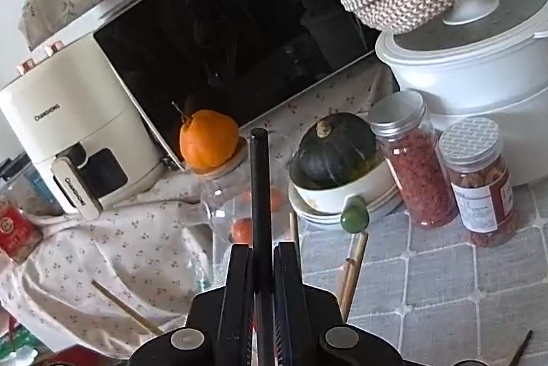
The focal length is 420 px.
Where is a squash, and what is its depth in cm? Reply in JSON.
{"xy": [207, 137], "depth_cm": 51.9}
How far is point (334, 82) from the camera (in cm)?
66.7
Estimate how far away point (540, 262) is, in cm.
32.0
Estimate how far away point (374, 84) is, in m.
0.67
